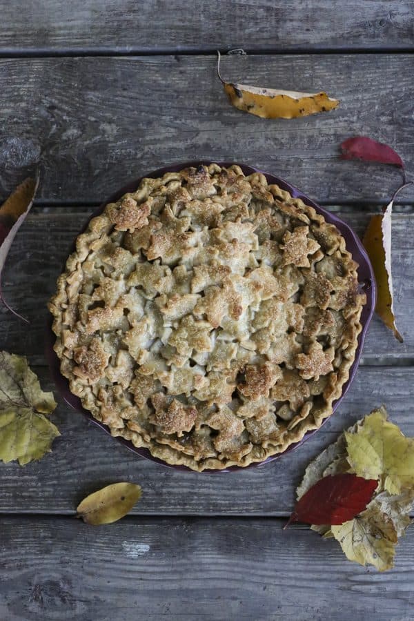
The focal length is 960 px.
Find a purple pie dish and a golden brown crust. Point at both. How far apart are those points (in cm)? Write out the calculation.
Purple pie dish: at (297, 193), depth ≈ 77.6 cm
Golden brown crust: at (209, 319), depth ≈ 73.9 cm
Gap in the image plane ≈ 12.4 cm
Depth gap = 77.6 − 73.9 = 3.7 cm
Total distance = √(gap in the image plane² + depth gap²) = √(12.4² + 3.7²) = 12.9 cm
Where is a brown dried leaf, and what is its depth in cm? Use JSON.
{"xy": [381, 264], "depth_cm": 83.7}
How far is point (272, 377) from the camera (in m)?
0.75
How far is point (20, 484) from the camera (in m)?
0.88
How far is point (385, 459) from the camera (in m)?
0.85
